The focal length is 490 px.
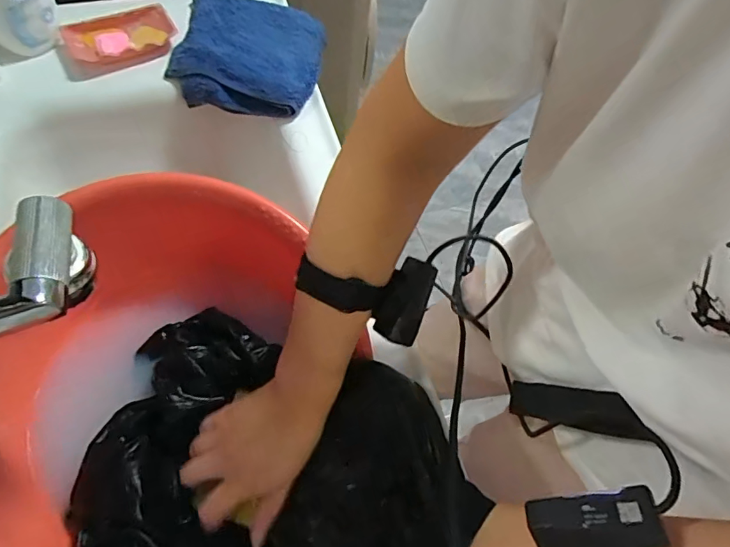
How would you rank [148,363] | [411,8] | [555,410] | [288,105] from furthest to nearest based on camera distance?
[411,8]
[288,105]
[148,363]
[555,410]

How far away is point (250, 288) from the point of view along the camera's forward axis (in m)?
0.54

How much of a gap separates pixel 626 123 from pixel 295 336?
27.1 centimetres

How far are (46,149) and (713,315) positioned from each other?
66.4cm

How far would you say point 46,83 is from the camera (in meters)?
0.57

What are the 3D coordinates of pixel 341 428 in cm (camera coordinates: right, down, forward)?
(-2.1, 13.3, 42.3)

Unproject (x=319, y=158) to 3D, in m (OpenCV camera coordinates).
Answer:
(-0.057, -0.144, 0.605)

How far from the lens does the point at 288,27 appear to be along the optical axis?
633 mm

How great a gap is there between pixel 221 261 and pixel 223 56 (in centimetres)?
26.5

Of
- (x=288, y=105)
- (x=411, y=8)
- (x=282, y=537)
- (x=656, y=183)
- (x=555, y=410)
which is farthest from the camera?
(x=411, y=8)

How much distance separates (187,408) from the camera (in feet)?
1.49

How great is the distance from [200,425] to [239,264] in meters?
0.17

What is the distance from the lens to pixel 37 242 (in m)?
0.28

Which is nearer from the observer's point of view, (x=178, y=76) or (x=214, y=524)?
(x=214, y=524)

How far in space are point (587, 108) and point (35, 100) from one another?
59.8 cm

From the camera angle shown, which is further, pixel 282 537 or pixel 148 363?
pixel 148 363

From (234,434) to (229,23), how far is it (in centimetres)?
51.0

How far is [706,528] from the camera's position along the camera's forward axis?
0.30 m

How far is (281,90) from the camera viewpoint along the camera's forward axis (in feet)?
1.94

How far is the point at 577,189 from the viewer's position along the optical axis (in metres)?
0.28

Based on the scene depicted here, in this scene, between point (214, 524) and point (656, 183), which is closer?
point (656, 183)

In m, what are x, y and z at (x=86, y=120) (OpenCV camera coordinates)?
(-0.341, -0.187, 0.587)

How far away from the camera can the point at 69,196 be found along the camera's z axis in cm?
42.9
